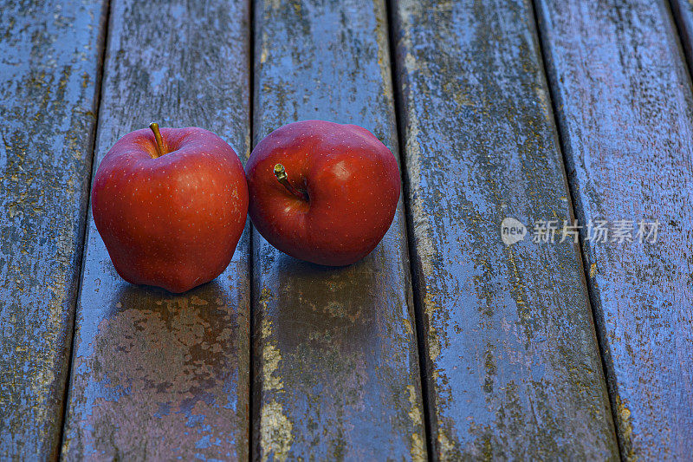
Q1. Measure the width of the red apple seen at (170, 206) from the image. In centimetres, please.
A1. 7.2

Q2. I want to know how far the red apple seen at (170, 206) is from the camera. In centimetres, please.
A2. 51.1

